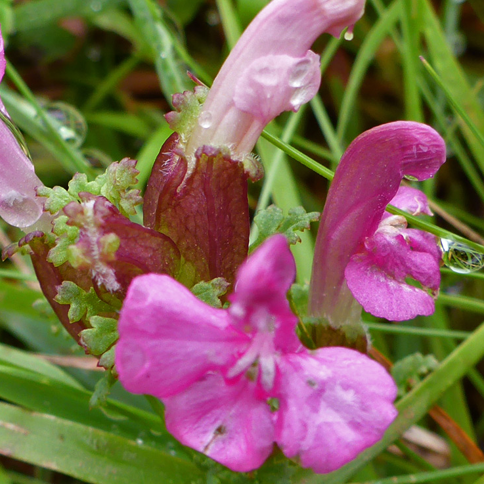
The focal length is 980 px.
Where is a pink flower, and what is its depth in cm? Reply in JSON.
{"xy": [249, 371], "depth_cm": 5.6}
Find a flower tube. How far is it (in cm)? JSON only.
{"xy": [237, 123], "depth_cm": 6.4}
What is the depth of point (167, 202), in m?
0.065
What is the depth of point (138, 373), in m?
0.054
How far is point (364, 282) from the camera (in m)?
0.065
